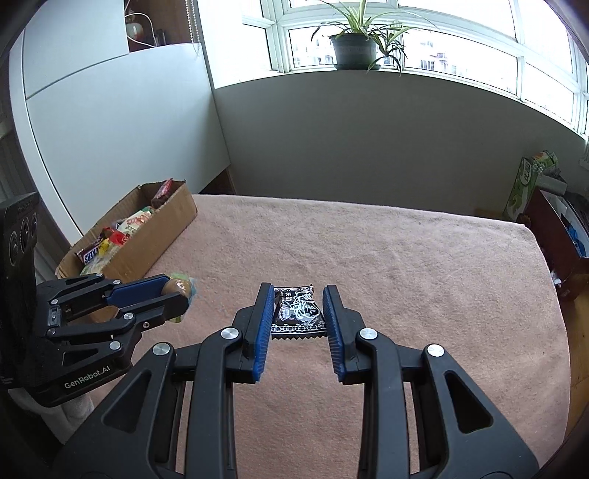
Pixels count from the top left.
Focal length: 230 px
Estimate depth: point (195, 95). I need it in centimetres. 59.6
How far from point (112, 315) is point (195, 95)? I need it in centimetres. 68.5
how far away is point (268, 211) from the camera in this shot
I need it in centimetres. 33.9
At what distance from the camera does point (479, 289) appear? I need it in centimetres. 18.2
